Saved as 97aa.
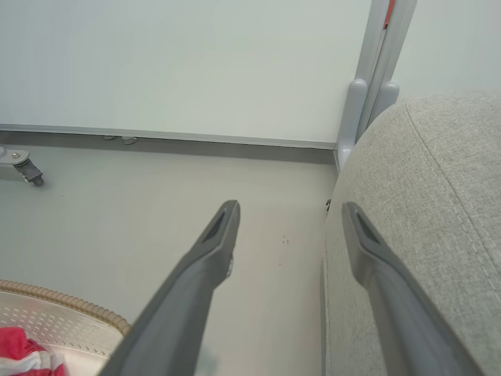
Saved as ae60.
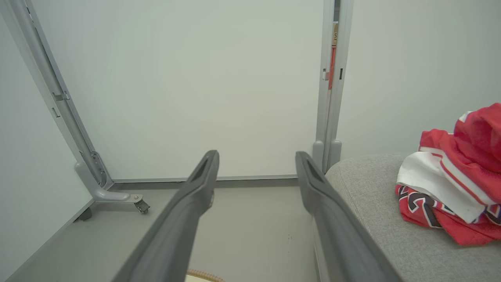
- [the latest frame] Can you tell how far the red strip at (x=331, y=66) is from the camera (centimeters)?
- 63.7 centimetres
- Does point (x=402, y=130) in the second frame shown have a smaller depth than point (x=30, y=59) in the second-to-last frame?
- No
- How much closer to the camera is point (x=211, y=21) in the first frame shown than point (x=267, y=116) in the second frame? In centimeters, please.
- 23.7 centimetres
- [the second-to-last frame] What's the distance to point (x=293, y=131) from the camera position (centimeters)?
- 61.0 centimetres
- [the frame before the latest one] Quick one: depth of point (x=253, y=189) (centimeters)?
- 61.4 centimetres
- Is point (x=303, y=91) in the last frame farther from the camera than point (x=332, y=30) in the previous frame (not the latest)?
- Yes
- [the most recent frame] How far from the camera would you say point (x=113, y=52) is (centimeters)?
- 64.9 centimetres
